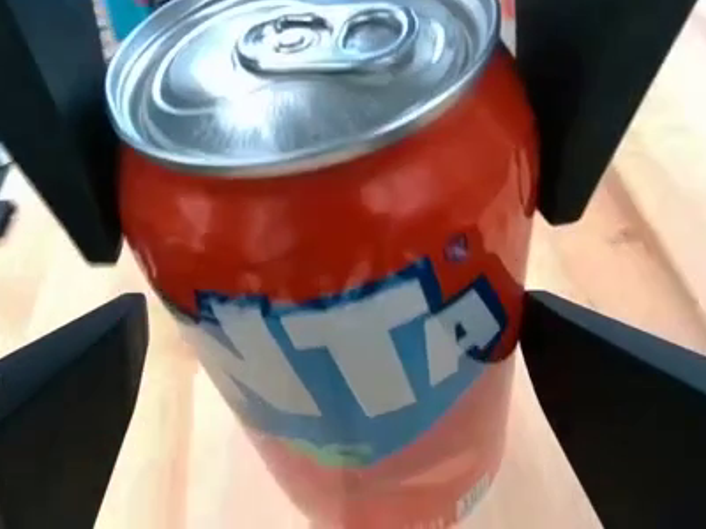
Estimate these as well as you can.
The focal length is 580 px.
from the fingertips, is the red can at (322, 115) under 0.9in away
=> No.
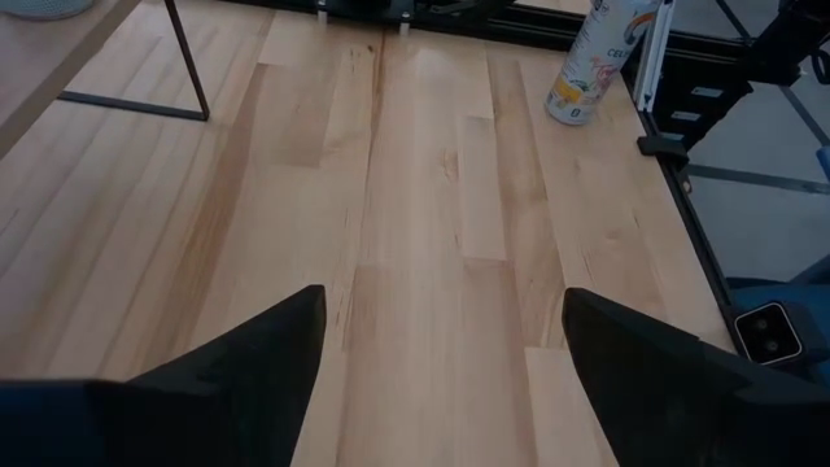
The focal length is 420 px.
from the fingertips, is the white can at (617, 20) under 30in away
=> Yes.
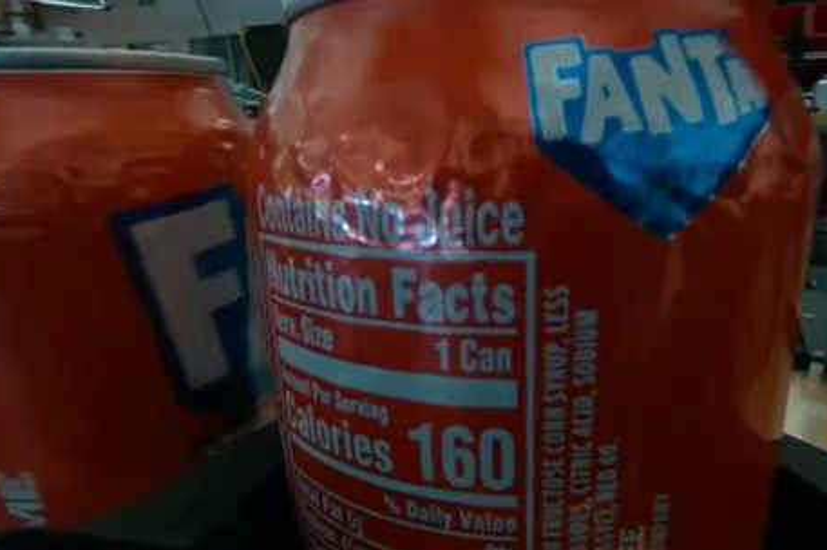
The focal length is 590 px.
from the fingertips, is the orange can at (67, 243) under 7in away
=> Yes.
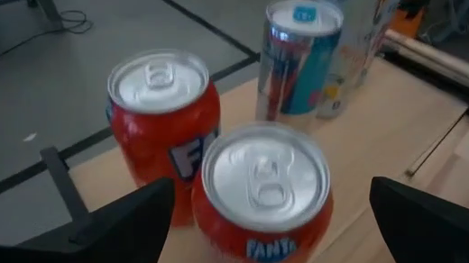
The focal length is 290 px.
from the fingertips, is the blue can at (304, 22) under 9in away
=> Yes.
